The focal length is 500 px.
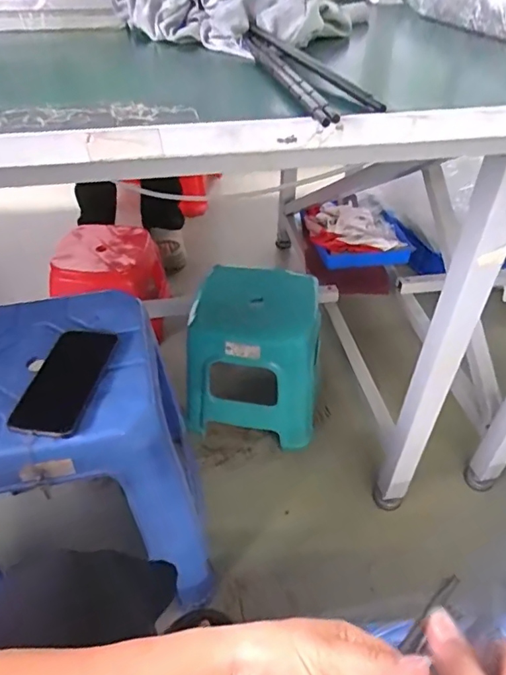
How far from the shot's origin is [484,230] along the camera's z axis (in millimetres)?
549

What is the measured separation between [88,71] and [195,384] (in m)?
0.55

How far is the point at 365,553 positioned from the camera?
0.95 metres

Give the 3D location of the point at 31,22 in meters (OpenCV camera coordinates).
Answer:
(-0.237, -0.336, 0.549)

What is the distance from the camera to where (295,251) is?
1.57 meters

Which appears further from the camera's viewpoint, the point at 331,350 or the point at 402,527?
the point at 331,350

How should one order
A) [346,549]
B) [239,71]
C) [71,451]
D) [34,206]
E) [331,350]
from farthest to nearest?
1. [34,206]
2. [331,350]
3. [346,549]
4. [71,451]
5. [239,71]

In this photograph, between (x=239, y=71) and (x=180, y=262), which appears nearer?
(x=239, y=71)

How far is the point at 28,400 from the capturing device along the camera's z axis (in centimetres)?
56.5

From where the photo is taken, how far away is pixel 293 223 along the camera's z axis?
1503mm

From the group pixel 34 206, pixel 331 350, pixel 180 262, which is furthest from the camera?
pixel 34 206

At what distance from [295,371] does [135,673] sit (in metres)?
0.68

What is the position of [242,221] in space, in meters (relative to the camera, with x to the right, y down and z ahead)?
(-0.031, -0.338, 1.468)

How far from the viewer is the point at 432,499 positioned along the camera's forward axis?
0.99 metres

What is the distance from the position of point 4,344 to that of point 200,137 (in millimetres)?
466

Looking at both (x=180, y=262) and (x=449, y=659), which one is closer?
(x=449, y=659)

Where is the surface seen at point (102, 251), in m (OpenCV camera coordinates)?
(-0.358, -0.204, 1.200)

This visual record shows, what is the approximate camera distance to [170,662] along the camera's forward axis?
0.29 metres

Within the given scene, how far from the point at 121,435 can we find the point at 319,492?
532mm

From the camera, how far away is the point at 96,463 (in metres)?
0.56

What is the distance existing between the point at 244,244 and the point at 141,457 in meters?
1.06

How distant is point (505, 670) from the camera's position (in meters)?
0.28

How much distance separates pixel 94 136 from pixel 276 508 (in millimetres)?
764
